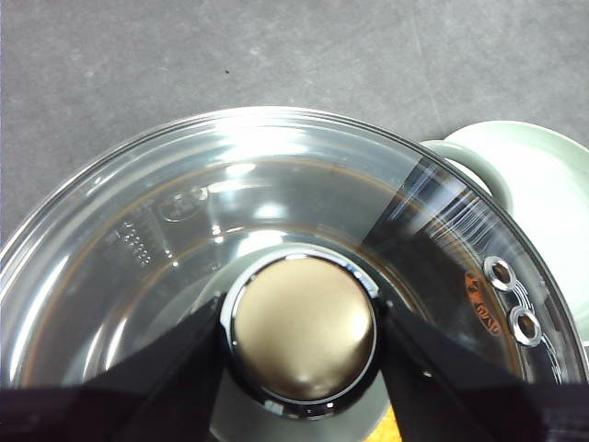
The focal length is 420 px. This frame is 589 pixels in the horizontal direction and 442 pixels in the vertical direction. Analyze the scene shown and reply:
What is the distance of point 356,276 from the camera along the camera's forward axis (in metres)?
0.11

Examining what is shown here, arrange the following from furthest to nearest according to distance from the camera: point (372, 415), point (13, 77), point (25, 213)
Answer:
point (13, 77) → point (25, 213) → point (372, 415)

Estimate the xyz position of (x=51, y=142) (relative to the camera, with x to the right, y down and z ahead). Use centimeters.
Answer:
(-21.2, -6.7, 35.6)

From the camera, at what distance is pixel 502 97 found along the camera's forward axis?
443mm

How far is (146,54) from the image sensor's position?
0.41 meters

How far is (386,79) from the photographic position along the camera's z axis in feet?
1.43

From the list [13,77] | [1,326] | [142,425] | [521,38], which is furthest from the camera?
[521,38]

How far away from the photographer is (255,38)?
44.0cm

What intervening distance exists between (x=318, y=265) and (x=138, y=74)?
1.194 ft

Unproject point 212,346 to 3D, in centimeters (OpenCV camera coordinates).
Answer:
(-2.2, 3.1, 10.5)

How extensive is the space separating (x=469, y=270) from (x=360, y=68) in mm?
313

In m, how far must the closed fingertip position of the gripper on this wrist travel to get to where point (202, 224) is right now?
0.09

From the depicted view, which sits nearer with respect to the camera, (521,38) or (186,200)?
(186,200)

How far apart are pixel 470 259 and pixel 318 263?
101 mm

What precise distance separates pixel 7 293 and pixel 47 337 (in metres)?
0.02

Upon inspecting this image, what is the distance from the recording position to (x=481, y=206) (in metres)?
0.19

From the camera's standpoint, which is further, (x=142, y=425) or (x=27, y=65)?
(x=27, y=65)

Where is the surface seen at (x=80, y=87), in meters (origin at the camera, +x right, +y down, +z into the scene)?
(-0.203, -0.124, 0.385)

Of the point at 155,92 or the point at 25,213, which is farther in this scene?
the point at 155,92

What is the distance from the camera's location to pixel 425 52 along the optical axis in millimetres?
460

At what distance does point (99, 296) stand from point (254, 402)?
0.368 ft

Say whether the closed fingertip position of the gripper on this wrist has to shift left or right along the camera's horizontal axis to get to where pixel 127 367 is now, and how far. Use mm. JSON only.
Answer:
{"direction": "left", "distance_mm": 36}

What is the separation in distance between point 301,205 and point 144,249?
0.08 meters

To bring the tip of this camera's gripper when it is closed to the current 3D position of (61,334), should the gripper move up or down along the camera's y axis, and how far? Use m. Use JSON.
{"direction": "down", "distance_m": 0.022}

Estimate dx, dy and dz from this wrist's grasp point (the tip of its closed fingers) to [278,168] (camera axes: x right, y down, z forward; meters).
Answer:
(-0.011, -0.052, 0.064)

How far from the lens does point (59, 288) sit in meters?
0.18

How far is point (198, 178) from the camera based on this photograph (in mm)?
193
